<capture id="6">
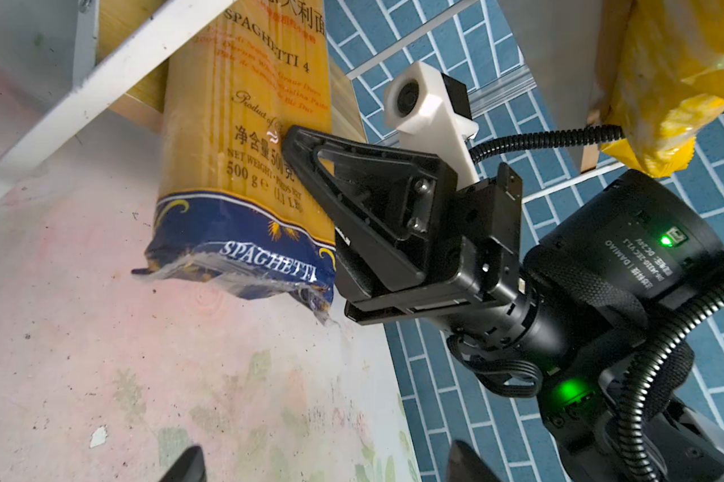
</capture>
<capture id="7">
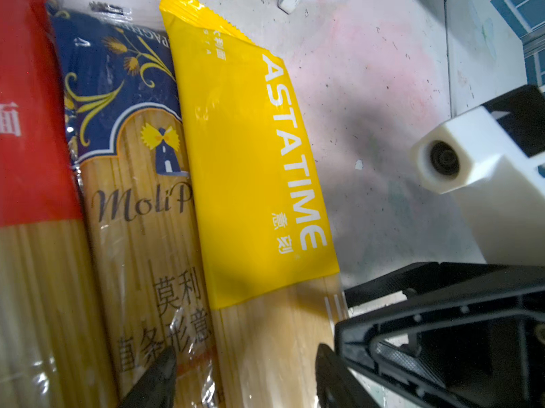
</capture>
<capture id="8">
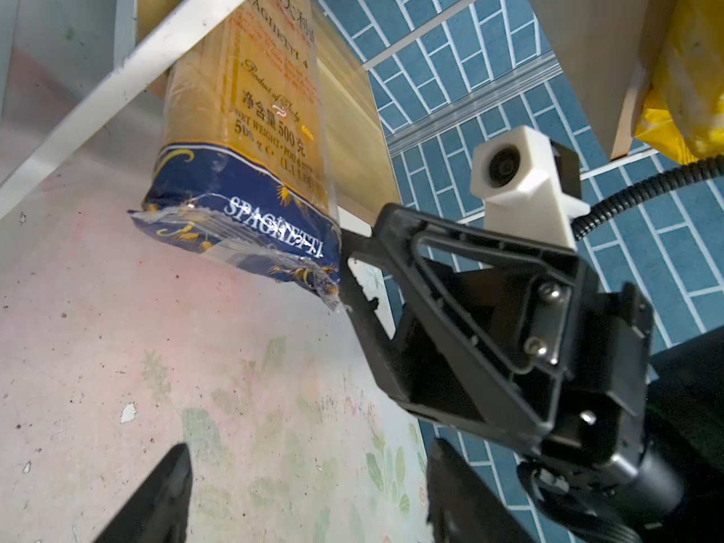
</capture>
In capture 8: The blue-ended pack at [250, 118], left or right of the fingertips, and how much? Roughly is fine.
Left: 19 mm
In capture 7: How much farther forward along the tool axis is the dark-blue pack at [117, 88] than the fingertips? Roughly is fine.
Roughly 52 mm
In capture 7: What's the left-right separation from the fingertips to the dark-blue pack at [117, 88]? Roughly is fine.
Left: 53 mm
